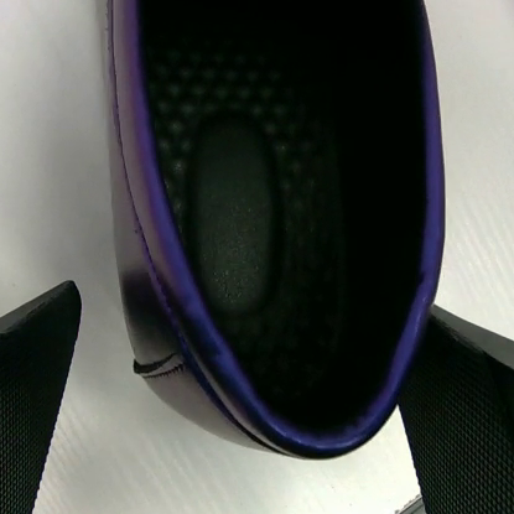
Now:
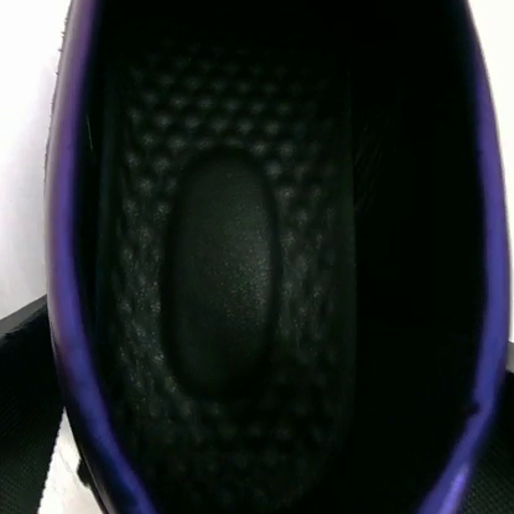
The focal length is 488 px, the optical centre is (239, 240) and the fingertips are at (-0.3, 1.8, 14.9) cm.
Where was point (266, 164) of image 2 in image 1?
[263, 124]
